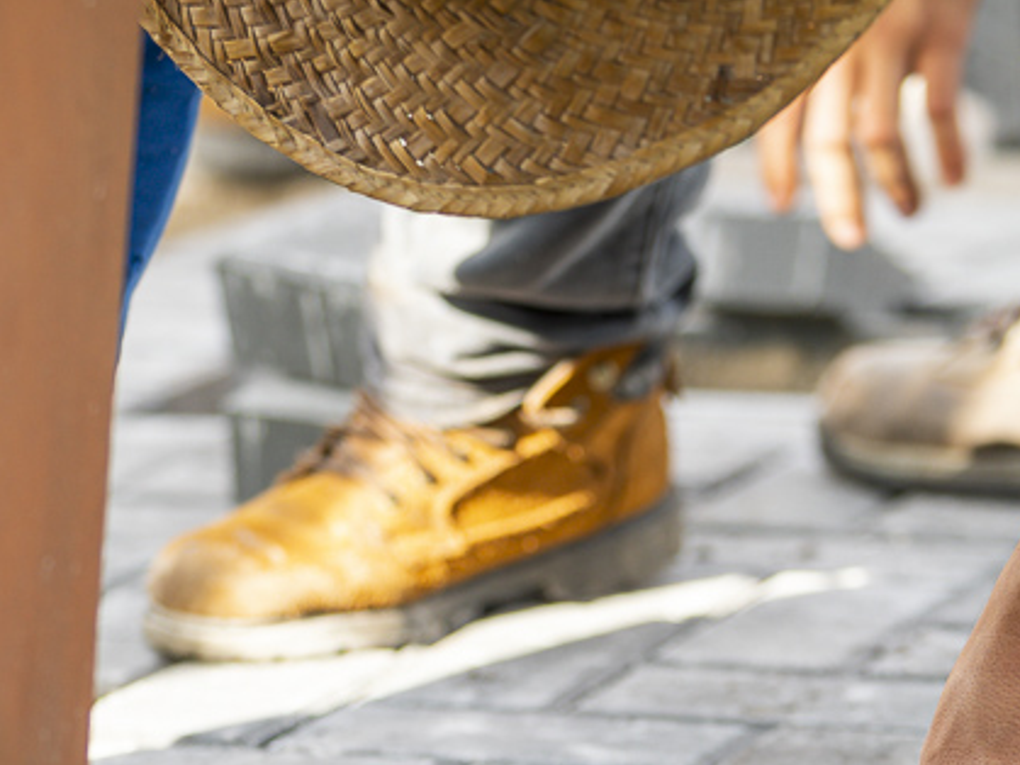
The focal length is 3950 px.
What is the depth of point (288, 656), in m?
1.737
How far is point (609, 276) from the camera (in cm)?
182.1
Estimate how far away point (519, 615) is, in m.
1.827
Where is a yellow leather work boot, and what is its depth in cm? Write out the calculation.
Pixel: (432, 527)
Opposite edges: (149, 615), (665, 449)
Span in pixels = √((665 − 149)² + (615 − 449)²) = 542 px
Real span ≈ 24.8 cm
Depth = focal length × real span ÷ span in pixels = 3950 × 24.8 ÷ 542 = 180.7 cm
